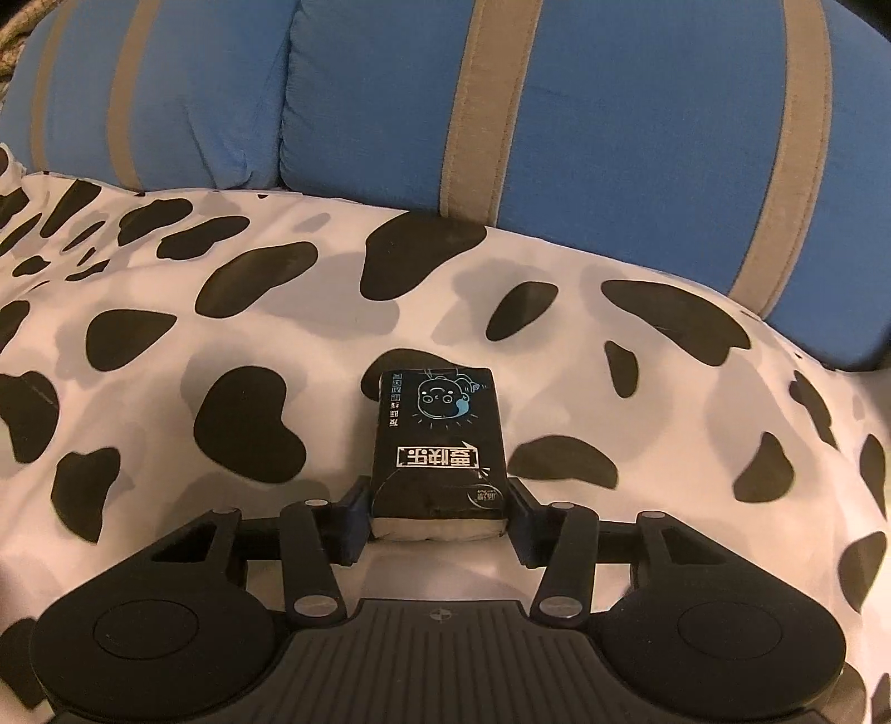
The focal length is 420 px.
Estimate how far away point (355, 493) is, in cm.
11.5
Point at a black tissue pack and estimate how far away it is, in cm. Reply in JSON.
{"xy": [437, 435], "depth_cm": 13.5}
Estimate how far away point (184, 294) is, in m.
0.23
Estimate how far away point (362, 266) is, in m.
0.27
